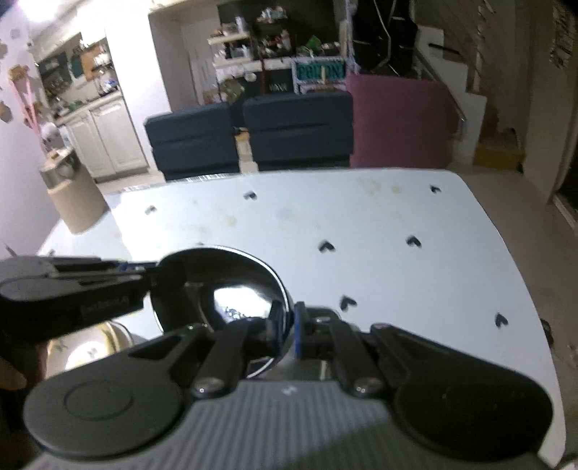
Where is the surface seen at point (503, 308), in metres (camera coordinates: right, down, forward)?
(0.358, 0.100, 0.340)

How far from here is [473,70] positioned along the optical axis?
136.8cm

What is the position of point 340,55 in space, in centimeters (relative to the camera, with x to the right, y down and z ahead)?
(36.1, -140.4, 155.5)

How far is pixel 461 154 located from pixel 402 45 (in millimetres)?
1144

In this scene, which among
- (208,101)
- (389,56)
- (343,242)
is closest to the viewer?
(343,242)

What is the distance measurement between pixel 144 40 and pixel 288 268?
2170mm

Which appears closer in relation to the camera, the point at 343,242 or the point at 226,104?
the point at 343,242

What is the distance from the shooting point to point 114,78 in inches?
66.88

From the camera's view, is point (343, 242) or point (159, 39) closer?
point (343, 242)

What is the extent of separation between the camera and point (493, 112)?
1772mm

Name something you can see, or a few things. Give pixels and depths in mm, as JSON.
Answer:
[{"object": "steel bowl", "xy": [231, 289], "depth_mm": 196}, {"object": "table", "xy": [361, 217], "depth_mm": 517}]

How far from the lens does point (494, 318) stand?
0.333 metres

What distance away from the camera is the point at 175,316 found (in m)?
0.181

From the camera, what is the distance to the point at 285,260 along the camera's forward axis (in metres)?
0.461

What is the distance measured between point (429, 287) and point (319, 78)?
1806mm

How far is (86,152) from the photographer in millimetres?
2075

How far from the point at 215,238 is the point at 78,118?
2632mm

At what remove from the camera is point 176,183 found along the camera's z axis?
676 mm
